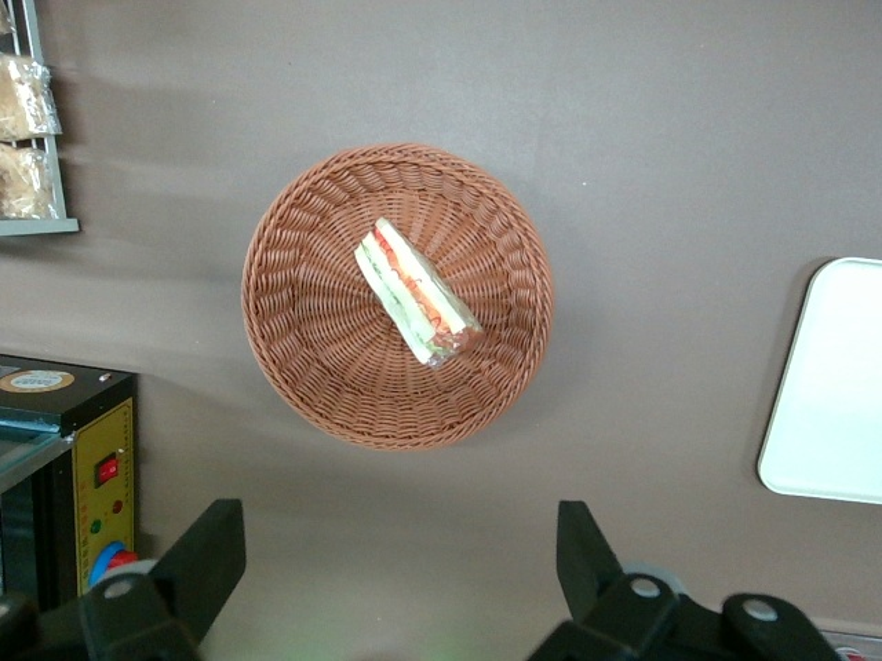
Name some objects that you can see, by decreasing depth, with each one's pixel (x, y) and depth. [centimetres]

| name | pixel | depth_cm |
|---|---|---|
| white tray | [824, 435] | 58.1 |
| brown wicker basket | [316, 329] | 55.2 |
| black and yellow machine | [68, 507] | 49.1 |
| wrapped sandwich | [437, 327] | 43.3 |

